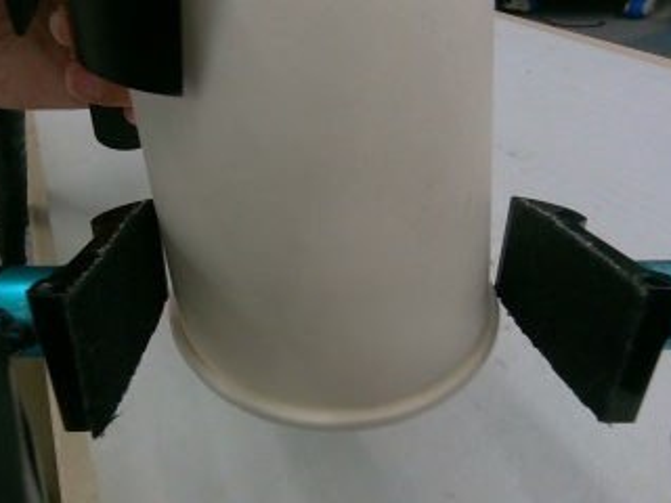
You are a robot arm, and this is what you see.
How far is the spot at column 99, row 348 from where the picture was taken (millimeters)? Depth: 73mm.
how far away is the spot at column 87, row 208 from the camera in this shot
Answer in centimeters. 29.5cm.
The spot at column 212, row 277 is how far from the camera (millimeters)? Close to 83mm.
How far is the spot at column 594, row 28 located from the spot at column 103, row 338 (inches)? approx 118.7in
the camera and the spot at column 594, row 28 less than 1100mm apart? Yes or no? No.
